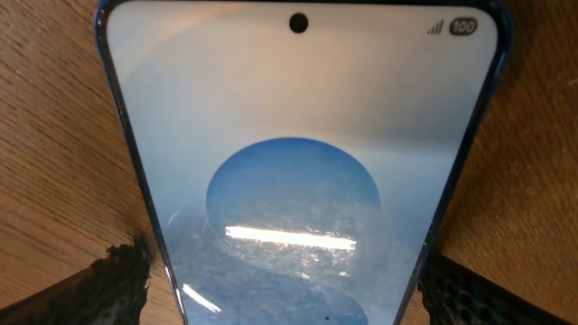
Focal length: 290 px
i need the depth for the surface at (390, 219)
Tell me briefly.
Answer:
77 mm.
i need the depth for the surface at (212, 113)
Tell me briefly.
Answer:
64 mm.
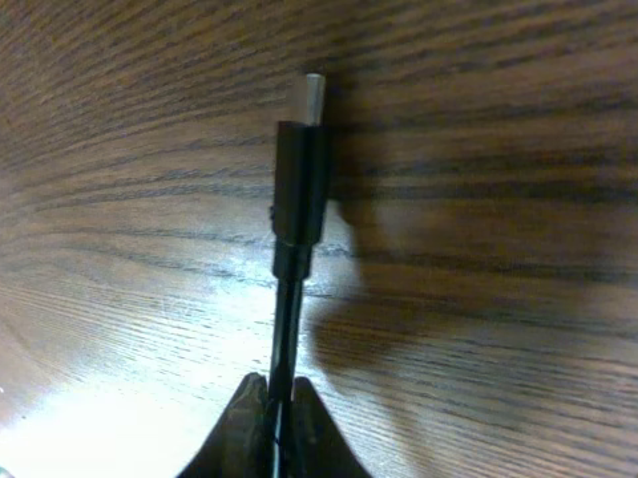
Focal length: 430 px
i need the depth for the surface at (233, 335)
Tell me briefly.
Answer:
114 mm.
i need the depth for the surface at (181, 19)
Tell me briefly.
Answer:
76 mm.
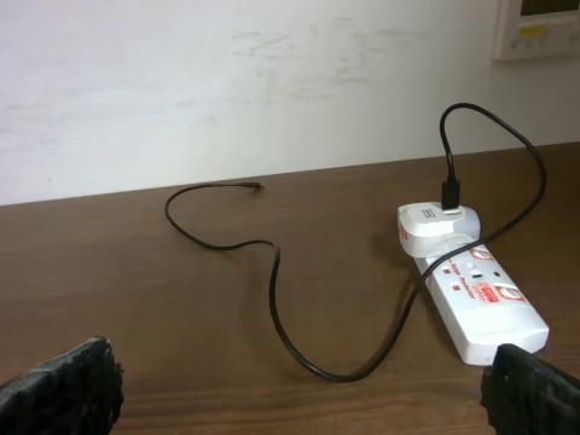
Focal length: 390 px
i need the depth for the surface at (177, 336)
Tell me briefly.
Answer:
345 mm.
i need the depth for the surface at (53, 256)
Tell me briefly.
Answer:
485 mm.
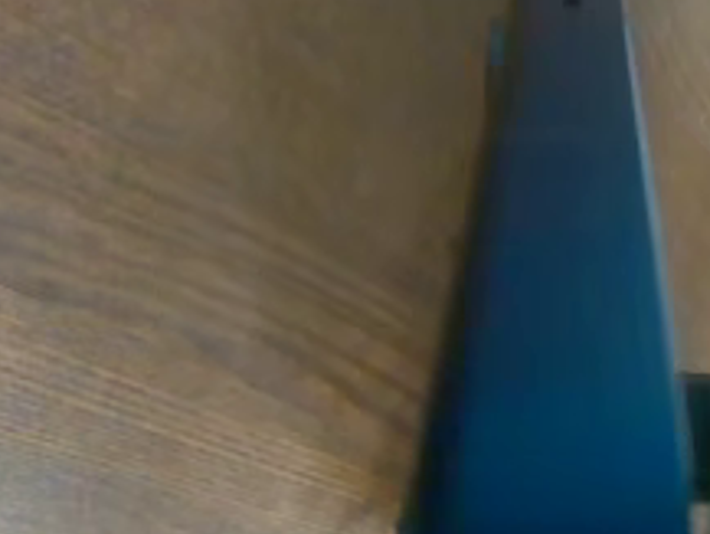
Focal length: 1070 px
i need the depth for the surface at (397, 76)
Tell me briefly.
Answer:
305 mm.
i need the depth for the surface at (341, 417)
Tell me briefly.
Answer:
329 mm.
